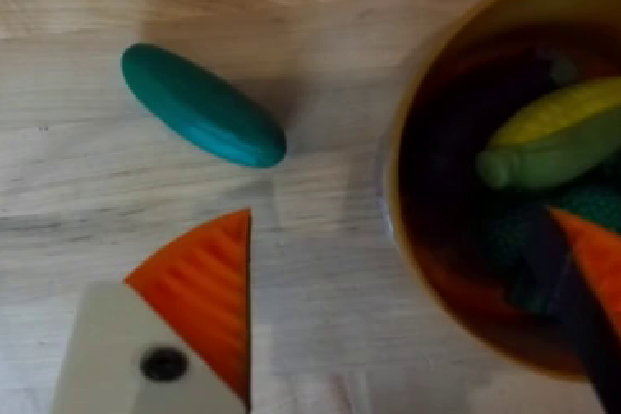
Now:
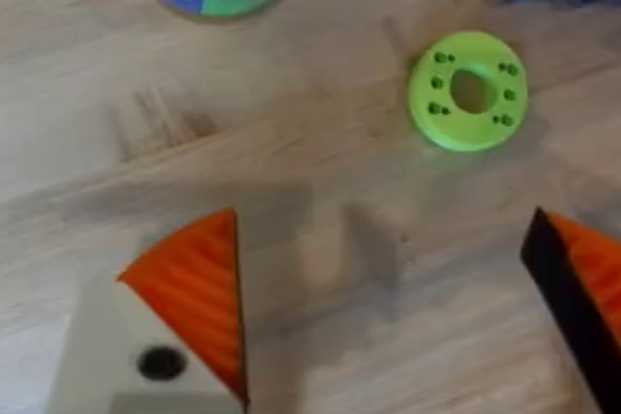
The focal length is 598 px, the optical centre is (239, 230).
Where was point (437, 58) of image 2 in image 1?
out of view
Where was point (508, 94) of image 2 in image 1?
out of view
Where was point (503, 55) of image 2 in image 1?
out of view
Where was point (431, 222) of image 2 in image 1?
out of view
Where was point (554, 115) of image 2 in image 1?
out of view
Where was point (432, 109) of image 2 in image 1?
out of view
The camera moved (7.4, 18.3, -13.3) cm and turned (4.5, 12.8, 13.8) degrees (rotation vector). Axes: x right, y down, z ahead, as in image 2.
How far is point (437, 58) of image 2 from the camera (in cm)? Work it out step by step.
Same point in image 1: out of view, so can't triangulate
Depth ≈ 43.5 cm
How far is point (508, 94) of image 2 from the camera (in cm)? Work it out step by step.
Same point in image 1: out of view, so can't triangulate
Depth ≈ 44.0 cm
